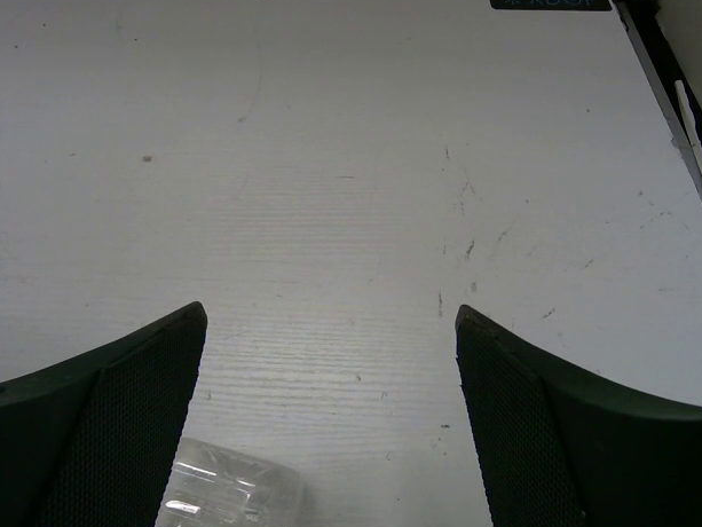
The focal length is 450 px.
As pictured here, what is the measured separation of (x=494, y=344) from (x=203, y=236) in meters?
0.23

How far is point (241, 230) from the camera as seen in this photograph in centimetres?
29.1

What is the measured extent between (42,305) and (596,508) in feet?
0.97

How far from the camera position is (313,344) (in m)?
0.26

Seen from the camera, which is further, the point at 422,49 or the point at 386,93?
the point at 422,49

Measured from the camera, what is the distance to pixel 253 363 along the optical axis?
250 millimetres

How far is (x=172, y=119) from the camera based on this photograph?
0.34m

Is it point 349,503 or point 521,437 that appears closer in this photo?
point 521,437

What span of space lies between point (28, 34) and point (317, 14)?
0.25 metres

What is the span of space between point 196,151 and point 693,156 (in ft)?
1.23

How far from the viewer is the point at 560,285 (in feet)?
0.90

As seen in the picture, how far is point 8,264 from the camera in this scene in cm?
27.8

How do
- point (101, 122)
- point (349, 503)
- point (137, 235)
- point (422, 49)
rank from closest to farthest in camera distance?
point (349, 503), point (137, 235), point (101, 122), point (422, 49)

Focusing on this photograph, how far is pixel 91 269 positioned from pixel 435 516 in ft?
0.80

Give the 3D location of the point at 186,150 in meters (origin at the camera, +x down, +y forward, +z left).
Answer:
(-0.082, 0.323, 0.119)

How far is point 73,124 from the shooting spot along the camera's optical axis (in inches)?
13.20

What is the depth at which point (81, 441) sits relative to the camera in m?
0.08

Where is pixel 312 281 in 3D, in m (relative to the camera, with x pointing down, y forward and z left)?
(0.011, 0.274, 0.024)

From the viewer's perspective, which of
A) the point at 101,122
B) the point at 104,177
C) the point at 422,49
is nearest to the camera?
the point at 104,177

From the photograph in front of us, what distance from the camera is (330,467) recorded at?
224mm

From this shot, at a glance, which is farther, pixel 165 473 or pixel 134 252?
pixel 134 252

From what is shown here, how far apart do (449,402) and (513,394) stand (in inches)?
6.00

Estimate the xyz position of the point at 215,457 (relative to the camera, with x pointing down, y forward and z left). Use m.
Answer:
(0.099, 0.225, 0.069)
